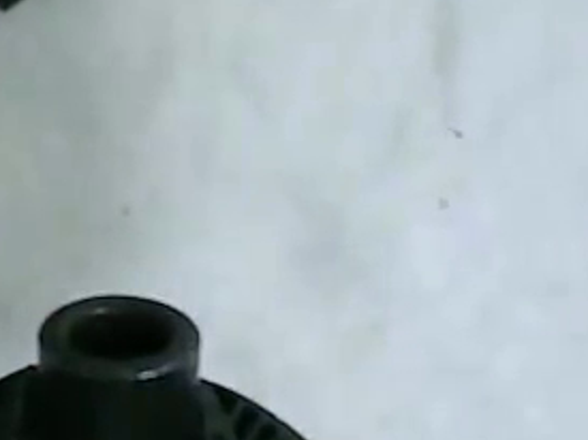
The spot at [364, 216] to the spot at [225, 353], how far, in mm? About 31 millimeters
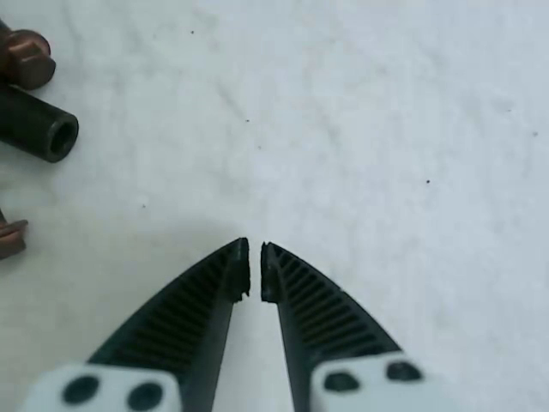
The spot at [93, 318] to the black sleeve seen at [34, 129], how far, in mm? About 68 millimeters
